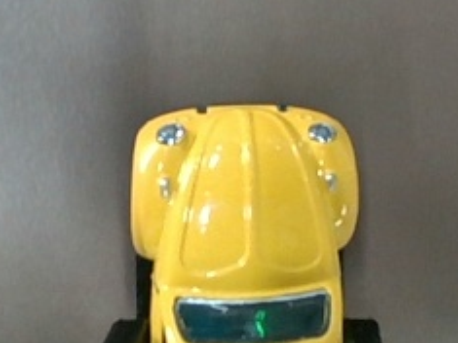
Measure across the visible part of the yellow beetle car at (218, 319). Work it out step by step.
Physical span: about 3.4 cm
Endpoints: (151, 319), (342, 319)
Apparent span = 342 - 151 = 191 px
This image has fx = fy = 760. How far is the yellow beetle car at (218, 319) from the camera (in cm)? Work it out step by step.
Depth = focal length * physical span / apparent span = 760 * 3.4 / 191 = 13.5 cm
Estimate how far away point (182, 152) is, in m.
0.141
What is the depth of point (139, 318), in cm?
16.3
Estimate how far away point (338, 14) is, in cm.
16.9
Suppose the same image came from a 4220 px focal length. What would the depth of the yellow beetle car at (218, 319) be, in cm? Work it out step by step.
Depth = focal length * physical span / apparent span = 4220 * 3.4 / 191 = 75.1 cm
